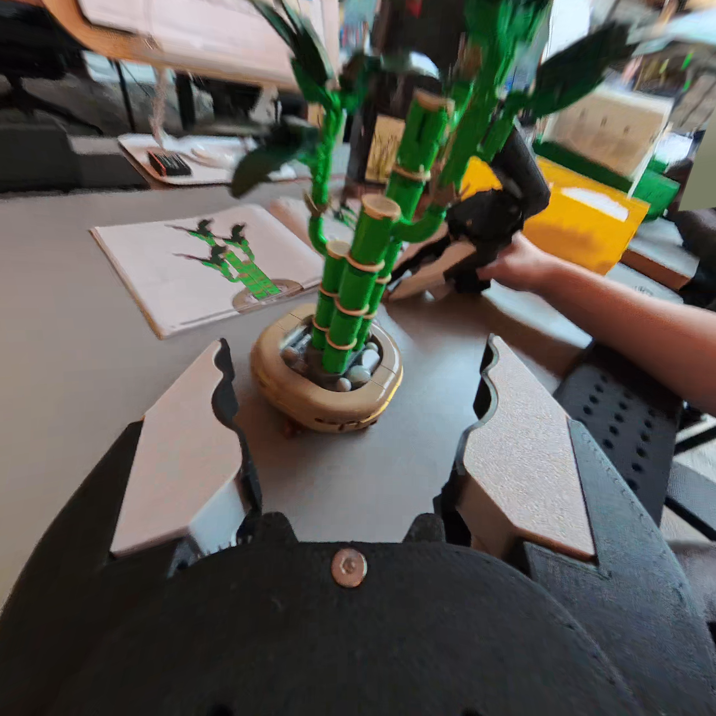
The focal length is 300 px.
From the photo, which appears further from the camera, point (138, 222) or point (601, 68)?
point (138, 222)

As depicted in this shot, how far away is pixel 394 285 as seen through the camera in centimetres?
36.1

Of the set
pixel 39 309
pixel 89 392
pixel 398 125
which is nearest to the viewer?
pixel 89 392

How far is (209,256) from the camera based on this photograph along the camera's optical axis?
1.052ft

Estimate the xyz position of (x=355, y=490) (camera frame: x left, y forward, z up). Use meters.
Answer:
(0.001, 0.197, -0.087)

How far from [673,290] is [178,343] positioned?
902mm

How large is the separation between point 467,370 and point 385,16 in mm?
444

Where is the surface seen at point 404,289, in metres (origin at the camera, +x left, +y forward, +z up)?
(-0.051, 0.332, 0.076)

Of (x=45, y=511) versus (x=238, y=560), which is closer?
(x=238, y=560)

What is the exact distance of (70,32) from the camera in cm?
27.7

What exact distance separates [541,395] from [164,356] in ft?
0.806

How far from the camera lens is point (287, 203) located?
42.0 cm

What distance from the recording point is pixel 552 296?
34.8 centimetres

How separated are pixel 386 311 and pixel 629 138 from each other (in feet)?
2.281

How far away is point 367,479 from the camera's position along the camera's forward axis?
0.204 meters

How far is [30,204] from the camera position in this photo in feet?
1.010

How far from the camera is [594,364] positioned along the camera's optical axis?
1.058 feet

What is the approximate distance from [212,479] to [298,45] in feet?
0.488

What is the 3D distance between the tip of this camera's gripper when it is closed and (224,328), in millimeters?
158

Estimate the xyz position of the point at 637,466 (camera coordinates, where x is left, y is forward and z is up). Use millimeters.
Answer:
(-224, 241, -87)

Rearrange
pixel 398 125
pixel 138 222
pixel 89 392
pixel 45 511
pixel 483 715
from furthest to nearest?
pixel 398 125
pixel 138 222
pixel 89 392
pixel 45 511
pixel 483 715

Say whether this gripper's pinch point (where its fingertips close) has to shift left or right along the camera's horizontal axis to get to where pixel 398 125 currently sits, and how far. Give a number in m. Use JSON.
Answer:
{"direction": "right", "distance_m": 0.062}

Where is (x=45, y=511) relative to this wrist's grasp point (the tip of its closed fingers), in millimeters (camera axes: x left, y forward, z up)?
(159, 0, -93)

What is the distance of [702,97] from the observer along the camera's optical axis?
13.401ft

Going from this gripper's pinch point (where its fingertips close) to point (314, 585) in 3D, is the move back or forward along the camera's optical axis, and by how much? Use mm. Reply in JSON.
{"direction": "back", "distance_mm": 105}

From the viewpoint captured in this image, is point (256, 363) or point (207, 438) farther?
point (256, 363)

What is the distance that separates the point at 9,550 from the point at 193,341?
150 mm
